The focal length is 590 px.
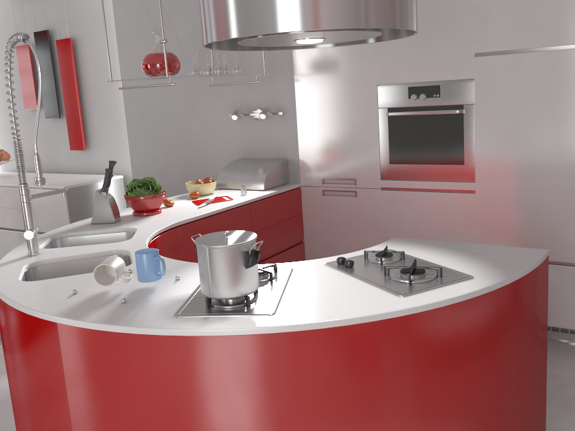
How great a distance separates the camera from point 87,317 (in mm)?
1781

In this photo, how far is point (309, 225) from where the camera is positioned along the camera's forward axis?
13.5 ft

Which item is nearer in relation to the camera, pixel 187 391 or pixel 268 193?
pixel 187 391

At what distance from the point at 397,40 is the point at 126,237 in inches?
76.4

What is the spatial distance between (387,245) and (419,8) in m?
1.73

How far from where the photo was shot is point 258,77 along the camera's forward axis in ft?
13.4

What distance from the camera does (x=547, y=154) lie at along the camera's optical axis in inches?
126

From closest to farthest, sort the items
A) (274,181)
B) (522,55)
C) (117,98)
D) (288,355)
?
1. (288,355)
2. (522,55)
3. (274,181)
4. (117,98)

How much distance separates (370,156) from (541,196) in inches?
41.2

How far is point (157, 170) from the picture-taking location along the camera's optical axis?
480cm

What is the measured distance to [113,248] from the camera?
2.61 meters

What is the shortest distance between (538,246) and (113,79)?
3.72 meters

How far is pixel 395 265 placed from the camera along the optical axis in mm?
2064

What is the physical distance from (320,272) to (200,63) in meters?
2.74

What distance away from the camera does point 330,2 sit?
146cm

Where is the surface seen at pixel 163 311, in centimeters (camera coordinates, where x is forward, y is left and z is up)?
(179, 37, -29)

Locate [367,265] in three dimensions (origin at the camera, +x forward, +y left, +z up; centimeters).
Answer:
(209, -28, -18)

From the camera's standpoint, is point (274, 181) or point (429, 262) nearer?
point (429, 262)

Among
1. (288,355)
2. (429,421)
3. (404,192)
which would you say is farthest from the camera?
(404,192)

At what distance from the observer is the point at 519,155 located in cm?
328

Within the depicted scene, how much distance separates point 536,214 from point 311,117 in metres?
1.54

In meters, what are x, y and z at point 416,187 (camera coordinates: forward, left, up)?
(3.64, -0.80, 0.17)

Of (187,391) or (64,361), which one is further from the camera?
(64,361)
